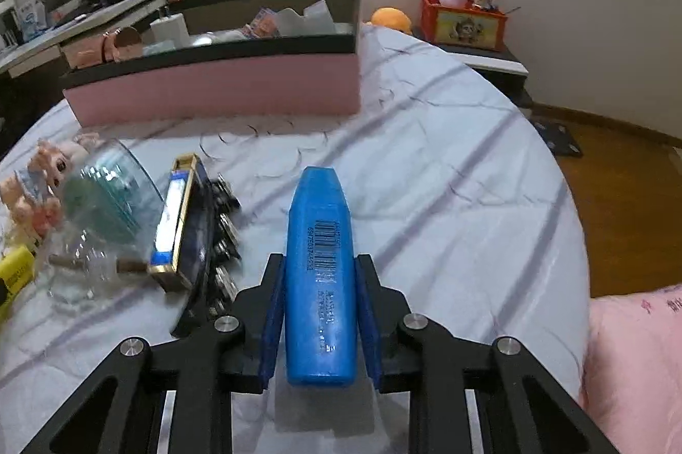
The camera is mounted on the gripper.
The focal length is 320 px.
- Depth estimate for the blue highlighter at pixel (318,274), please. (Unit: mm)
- 106 millimetres
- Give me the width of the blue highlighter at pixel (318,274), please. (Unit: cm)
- 2.5 centimetres
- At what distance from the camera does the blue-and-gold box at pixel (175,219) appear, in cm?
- 13.9 centimetres
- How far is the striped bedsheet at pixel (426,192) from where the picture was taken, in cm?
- 15.7 centimetres
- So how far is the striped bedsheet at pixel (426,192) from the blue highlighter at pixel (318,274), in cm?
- 8.0 centimetres
